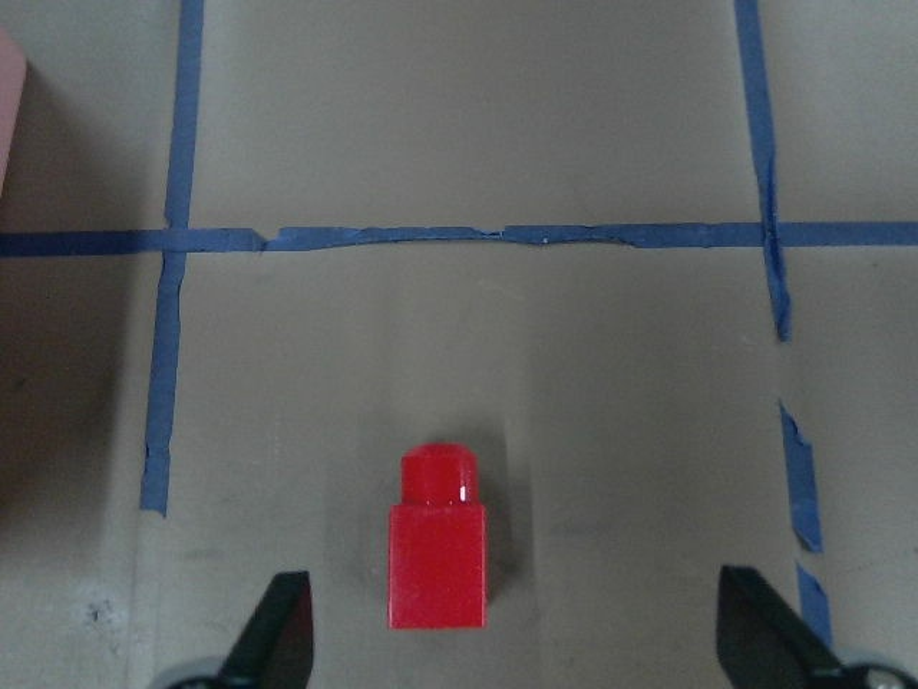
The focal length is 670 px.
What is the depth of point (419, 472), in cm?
22.2
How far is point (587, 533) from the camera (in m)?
0.243
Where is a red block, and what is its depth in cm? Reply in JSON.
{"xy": [438, 520], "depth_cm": 21.1}
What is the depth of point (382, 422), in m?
0.252
